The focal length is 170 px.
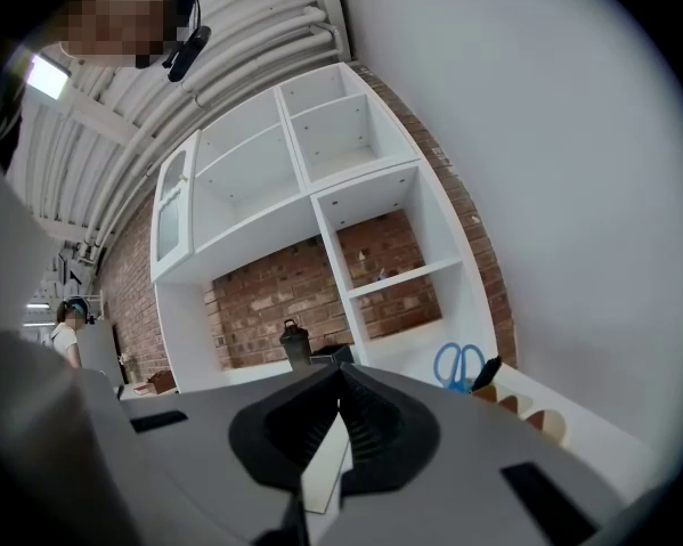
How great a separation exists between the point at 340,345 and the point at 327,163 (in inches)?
26.92

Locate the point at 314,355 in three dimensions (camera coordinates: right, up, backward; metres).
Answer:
(-0.075, -0.227, -0.443)

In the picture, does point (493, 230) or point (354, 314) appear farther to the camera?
point (493, 230)

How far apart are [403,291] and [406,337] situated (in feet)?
0.553

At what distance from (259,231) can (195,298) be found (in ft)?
1.675

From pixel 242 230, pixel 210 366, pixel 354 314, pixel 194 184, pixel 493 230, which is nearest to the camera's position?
pixel 354 314

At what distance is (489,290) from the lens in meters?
0.549

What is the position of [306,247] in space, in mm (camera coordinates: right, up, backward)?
(-143, 102, -688)

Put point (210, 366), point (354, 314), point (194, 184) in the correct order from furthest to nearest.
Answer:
point (210, 366) → point (194, 184) → point (354, 314)

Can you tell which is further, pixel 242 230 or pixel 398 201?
pixel 398 201

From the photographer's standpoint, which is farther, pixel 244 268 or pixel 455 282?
pixel 244 268

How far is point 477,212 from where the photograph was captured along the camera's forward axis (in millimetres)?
588

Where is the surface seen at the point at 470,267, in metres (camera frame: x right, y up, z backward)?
(0.263, 0.014, -0.306)

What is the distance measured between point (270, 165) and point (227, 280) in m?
0.557

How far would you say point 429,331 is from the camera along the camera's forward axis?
19.83 inches

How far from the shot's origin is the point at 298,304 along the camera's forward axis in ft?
2.202

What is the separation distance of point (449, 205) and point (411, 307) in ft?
1.243

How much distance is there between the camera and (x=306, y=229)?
1.829 feet

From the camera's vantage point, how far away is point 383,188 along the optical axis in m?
0.417

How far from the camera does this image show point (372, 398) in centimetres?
6.9

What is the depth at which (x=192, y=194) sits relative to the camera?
462 mm

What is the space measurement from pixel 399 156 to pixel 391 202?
0.155m

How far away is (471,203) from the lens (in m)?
0.596
